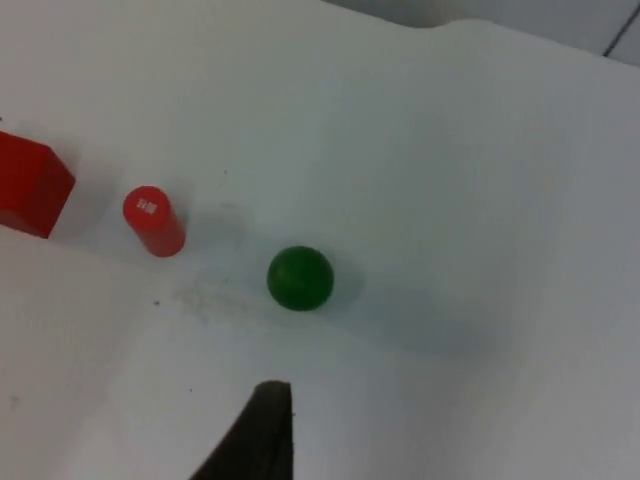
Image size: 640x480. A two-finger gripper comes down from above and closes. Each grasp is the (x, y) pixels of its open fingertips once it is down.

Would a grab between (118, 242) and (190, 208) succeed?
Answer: Yes

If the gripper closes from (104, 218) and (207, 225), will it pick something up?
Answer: Yes

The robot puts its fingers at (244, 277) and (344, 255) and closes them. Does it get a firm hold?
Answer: Yes

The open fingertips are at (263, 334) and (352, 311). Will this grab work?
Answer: No

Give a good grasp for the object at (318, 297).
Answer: [[251, 281], [348, 289]]

